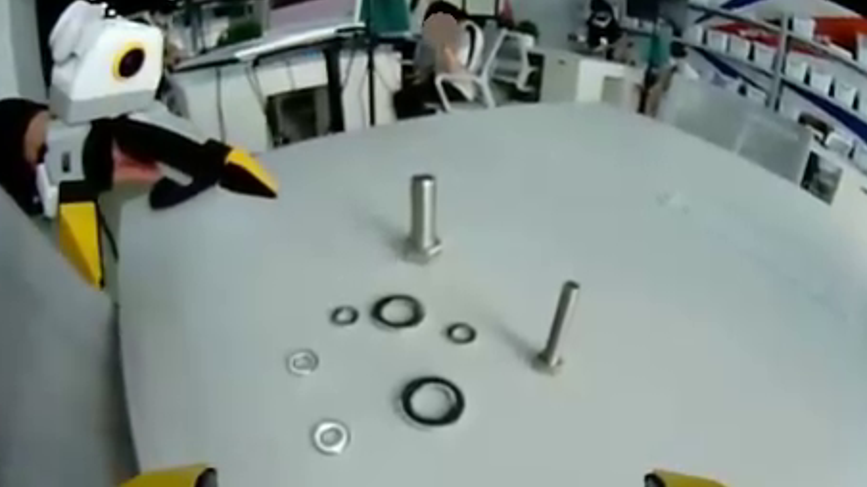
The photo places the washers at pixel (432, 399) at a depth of 21.5 cm.
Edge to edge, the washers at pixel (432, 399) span 3.3 cm.
